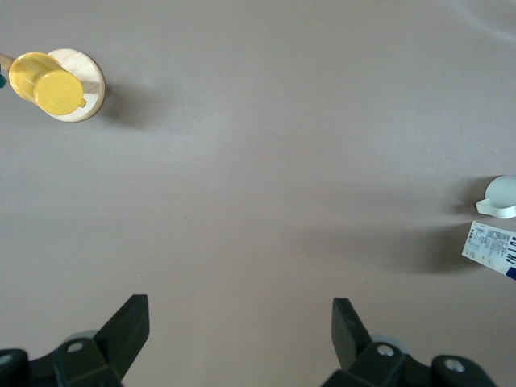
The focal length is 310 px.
Which way, right or left, should you tell someone standing behind the camera and facing the same way to turn so the milk is straight ahead?
right
Suppose the image is mirrored across its vertical midline. Is the milk then left or right of centre?
left
Plotting raw top-origin pixel (x, y) centers on a standard y-up chart, which point sits nearer the chart's bottom, the milk or the yellow cup?
the yellow cup
